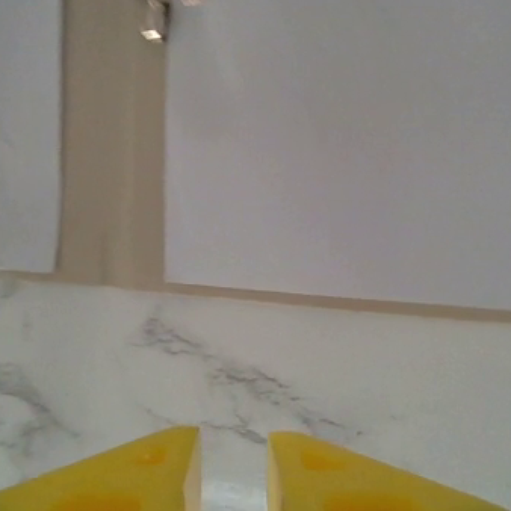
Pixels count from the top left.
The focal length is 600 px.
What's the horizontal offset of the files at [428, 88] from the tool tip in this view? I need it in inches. 2.5 in to the right
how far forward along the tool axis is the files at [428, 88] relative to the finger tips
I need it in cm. 13.3 cm
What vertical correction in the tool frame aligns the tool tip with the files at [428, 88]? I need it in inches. 1.2 in up
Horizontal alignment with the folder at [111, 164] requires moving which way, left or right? left
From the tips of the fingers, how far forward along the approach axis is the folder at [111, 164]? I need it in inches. 6.9 in
